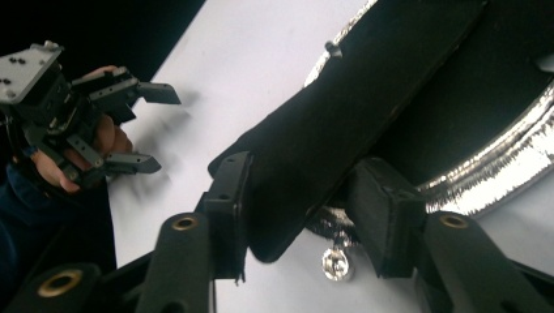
**Question:** camera to the small glittering stud at pixel x=335, y=264 distance pls
Measure in cm. Just the number.
**Answer:** 11.6

**Question:** Find the depth of the spot at x=378, y=223. Measure in cm. Just the number.
**Answer:** 7.6

